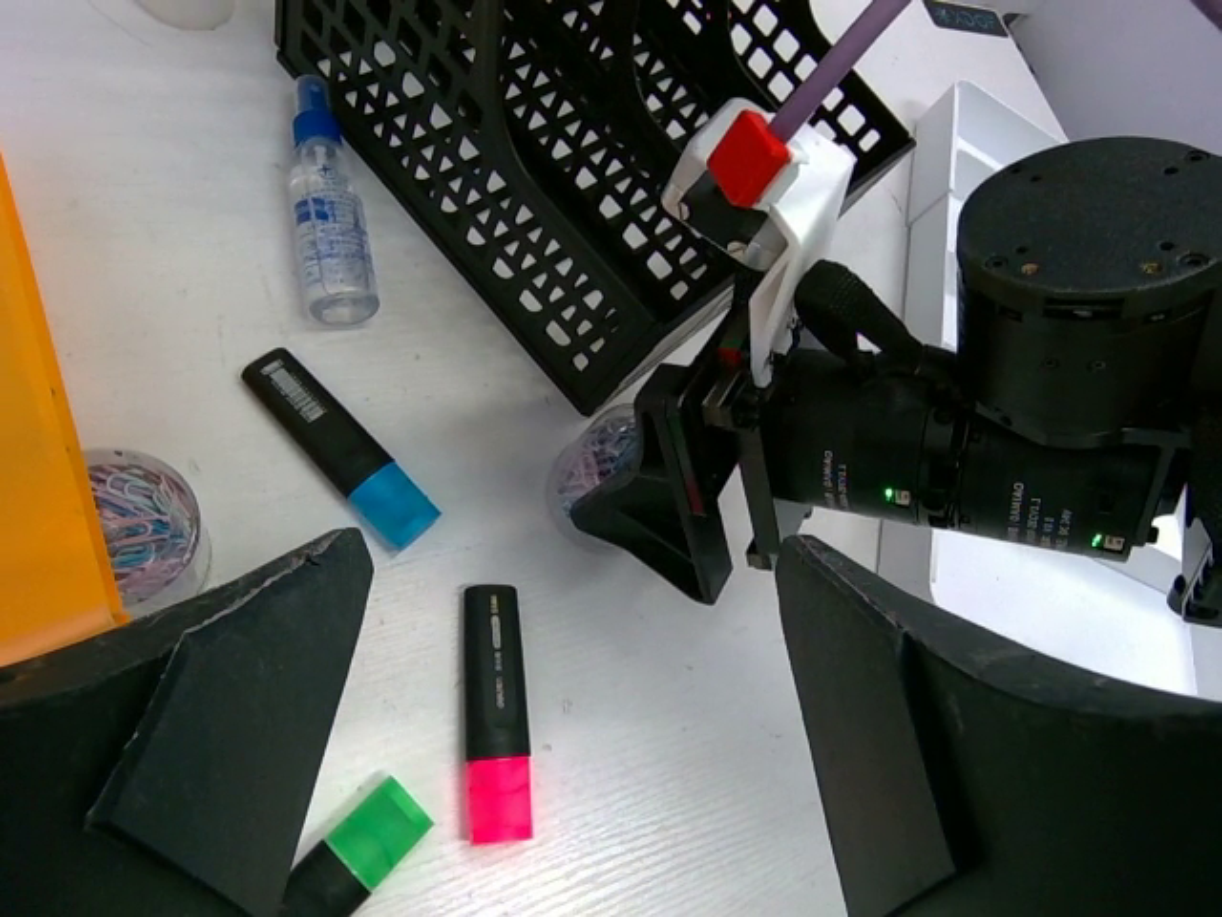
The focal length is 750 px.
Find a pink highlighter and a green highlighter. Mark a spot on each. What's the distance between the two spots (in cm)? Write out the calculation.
Pink highlighter: pixel (493, 673), depth ≈ 31.7 cm
Green highlighter: pixel (367, 845), depth ≈ 27.6 cm
Gap in the image plane ≈ 6.7 cm
Depth gap = 31.7 − 27.6 = 4.1 cm
Straight-line distance = √(gap in the image plane² + depth gap²) = √(6.7² + 4.1²) = 7.9 cm
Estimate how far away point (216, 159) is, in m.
0.365
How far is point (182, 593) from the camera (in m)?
0.280
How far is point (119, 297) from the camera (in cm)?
32.5
